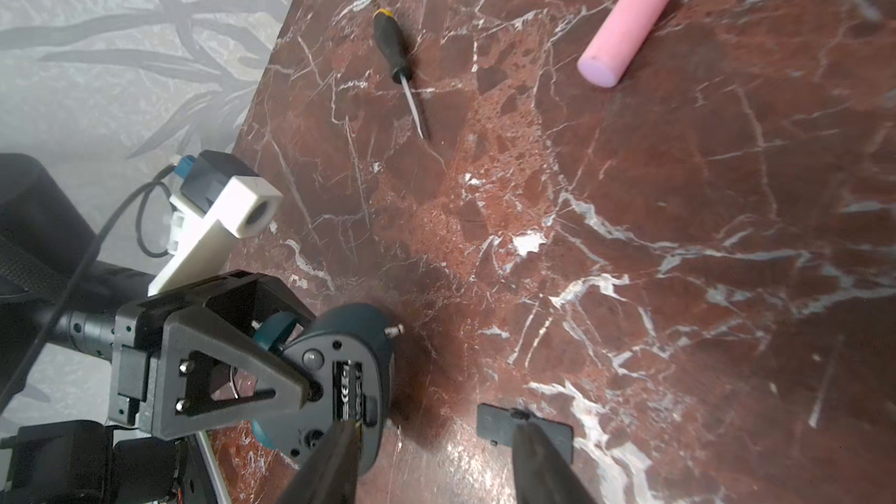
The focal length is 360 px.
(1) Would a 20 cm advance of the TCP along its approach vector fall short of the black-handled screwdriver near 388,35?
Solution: Yes.
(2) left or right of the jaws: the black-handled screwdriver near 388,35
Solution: It's left for the black-handled screwdriver near 388,35.
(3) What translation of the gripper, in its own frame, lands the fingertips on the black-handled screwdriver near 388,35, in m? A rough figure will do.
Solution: You'd move 0.05 m to the left, 0.09 m up and 0.33 m forward.
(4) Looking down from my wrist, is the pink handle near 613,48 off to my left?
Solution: No.
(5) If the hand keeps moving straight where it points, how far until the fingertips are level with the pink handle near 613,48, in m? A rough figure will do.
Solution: Close to 0.16 m.
